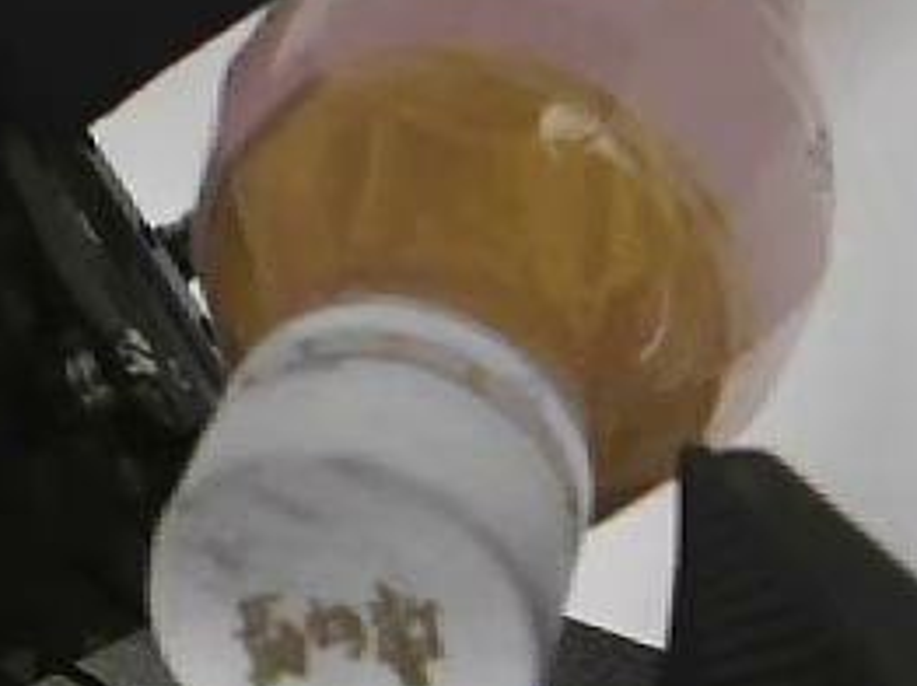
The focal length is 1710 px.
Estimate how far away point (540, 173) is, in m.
0.139
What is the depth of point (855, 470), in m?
0.335
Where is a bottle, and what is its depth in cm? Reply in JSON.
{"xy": [519, 211], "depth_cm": 13.8}
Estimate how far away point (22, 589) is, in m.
0.202
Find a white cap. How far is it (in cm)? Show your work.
Position in the image: (362, 561)
Edge pixels: (183, 481), (561, 607)
Size in the image = √((561 − 183)² + (607 − 481)²) = 398 px
Actual size ≈ 2.7 cm
Distance from the camera = focal length × actual size ÷ size in the image = 1710 × 2.7 ÷ 398 = 11.6 cm
